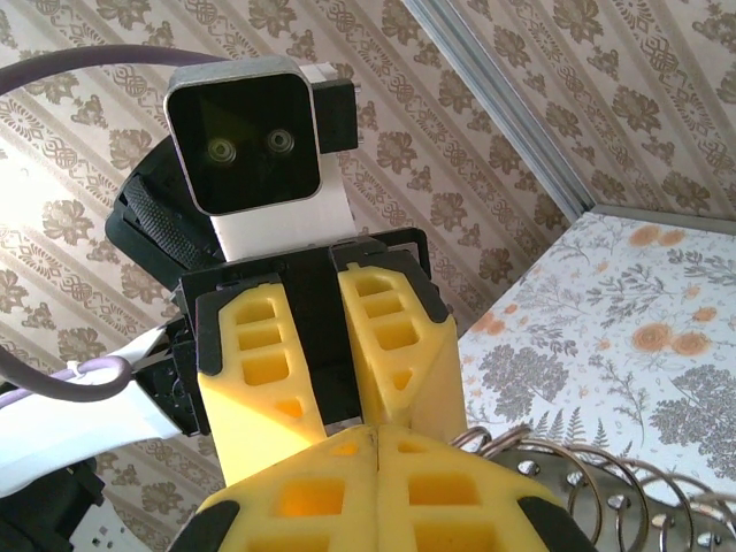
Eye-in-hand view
Need the farther of pixel (432, 161) and pixel (557, 428) from the camera. Pixel (432, 161).
Identify the one closer to the camera: pixel (63, 507) or pixel (553, 369). Pixel (63, 507).
Please identify which of pixel (274, 495) and pixel (491, 107) is nearest the camera. Pixel (274, 495).
